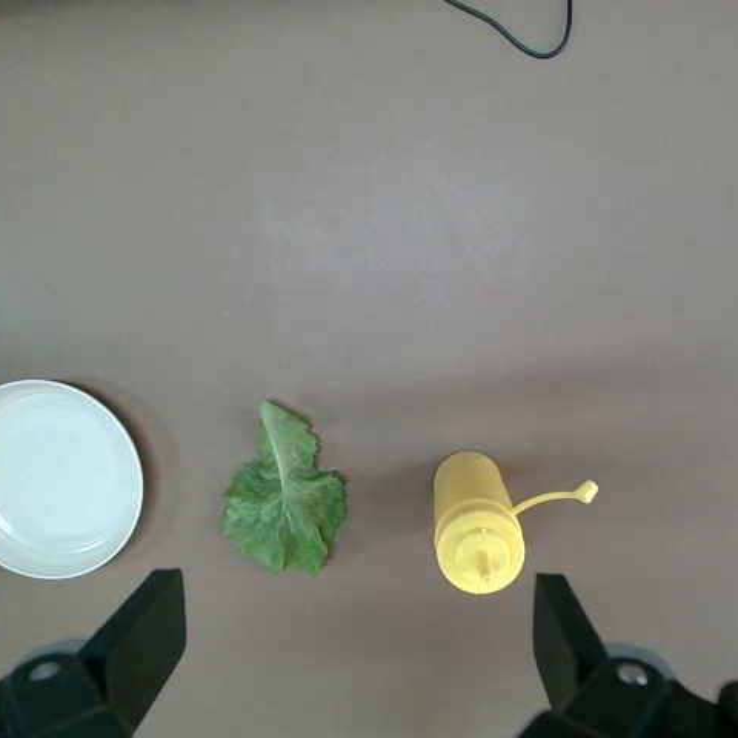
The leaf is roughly 113 millimetres across.
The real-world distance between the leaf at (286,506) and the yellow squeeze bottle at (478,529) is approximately 230 millimetres.
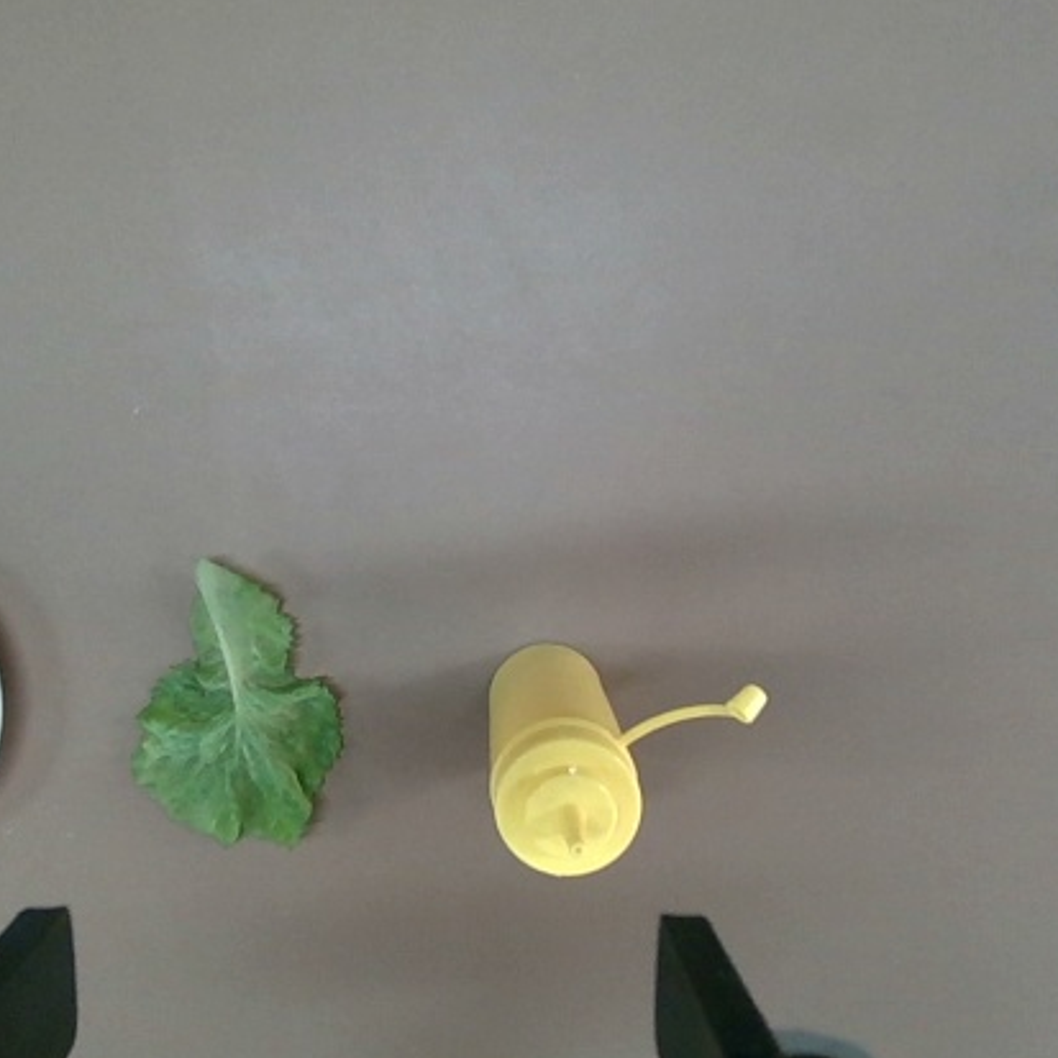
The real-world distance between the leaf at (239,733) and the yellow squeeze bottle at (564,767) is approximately 231 millimetres.
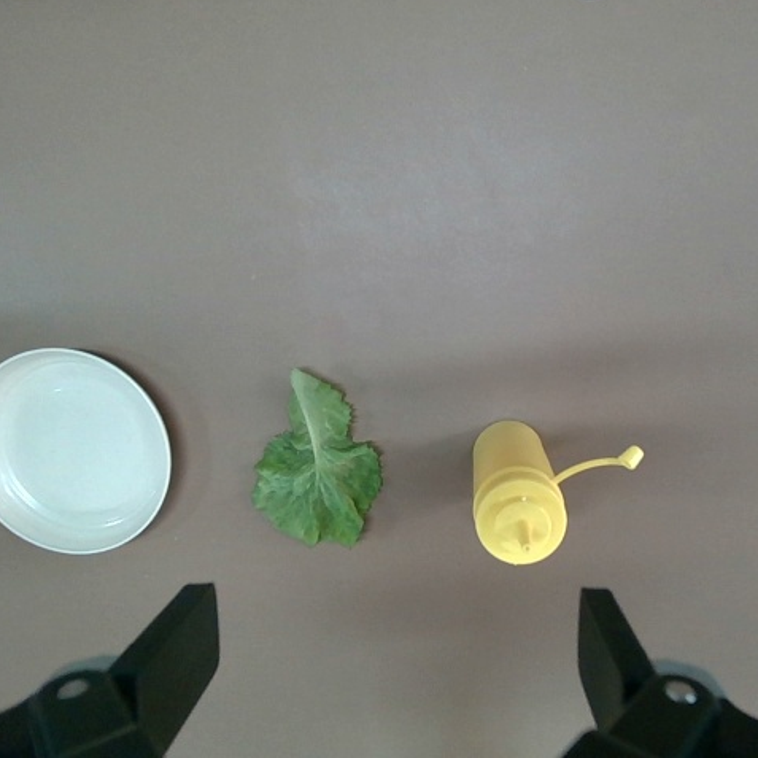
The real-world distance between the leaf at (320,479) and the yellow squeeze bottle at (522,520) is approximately 235 millimetres.
